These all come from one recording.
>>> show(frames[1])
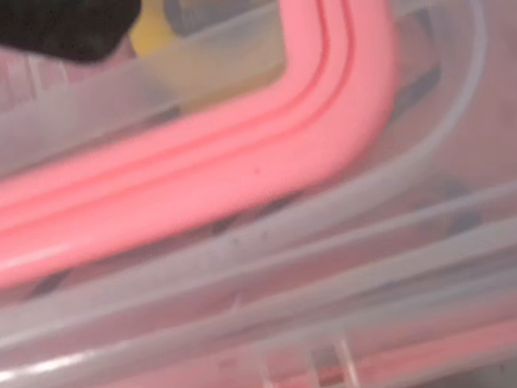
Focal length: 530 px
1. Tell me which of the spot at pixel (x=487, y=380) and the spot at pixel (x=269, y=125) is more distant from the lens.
spot at pixel (x=487, y=380)
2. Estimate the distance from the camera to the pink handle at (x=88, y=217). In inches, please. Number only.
3.3
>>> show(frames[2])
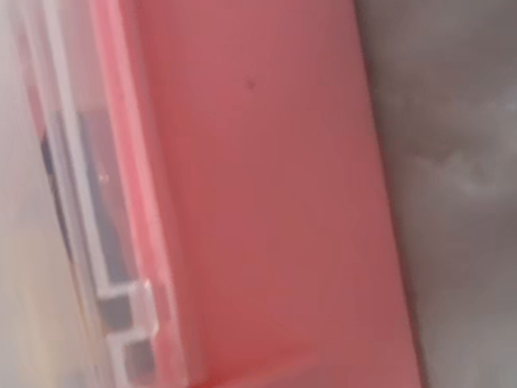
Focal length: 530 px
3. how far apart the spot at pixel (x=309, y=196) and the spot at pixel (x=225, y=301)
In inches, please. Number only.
1.3
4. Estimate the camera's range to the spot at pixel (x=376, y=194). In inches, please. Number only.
5.6
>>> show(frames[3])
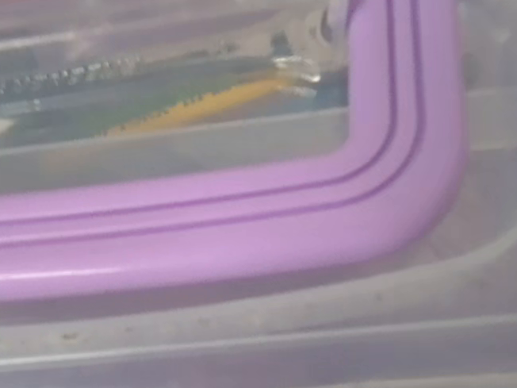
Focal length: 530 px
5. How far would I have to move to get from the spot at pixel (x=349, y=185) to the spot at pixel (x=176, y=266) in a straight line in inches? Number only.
1.3
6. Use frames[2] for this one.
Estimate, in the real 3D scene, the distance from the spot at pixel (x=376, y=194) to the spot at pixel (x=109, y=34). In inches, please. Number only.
2.9
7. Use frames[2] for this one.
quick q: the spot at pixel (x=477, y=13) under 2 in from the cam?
no
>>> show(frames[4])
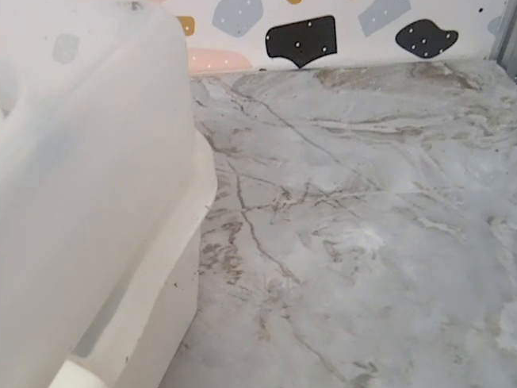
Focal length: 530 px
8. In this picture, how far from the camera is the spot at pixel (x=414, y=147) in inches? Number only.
14.2
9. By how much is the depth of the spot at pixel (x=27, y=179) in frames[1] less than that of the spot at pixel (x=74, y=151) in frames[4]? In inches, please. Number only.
2.0
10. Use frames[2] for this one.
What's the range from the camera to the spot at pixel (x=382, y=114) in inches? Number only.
5.9
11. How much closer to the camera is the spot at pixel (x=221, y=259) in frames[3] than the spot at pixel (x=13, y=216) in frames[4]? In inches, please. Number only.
1.1
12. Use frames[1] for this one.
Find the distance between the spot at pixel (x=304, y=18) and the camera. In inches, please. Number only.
3.4
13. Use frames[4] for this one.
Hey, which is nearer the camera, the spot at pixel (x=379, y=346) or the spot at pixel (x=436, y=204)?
spot at pixel (x=379, y=346)
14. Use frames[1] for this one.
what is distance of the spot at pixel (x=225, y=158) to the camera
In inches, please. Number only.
3.2
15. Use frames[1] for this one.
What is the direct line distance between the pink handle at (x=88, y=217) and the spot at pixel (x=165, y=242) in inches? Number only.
0.5
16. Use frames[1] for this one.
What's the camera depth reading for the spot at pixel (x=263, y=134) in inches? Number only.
3.2
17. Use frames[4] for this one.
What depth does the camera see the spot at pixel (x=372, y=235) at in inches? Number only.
11.6
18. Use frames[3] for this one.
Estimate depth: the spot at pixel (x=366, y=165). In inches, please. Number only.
4.0
